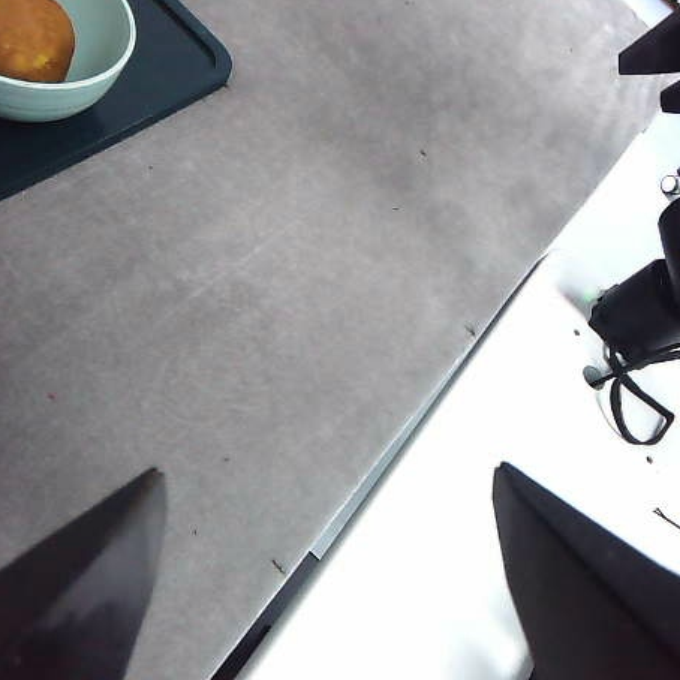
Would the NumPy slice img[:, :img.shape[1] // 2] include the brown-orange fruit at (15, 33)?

yes

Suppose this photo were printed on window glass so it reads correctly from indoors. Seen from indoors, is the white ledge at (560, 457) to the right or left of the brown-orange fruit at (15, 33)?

right

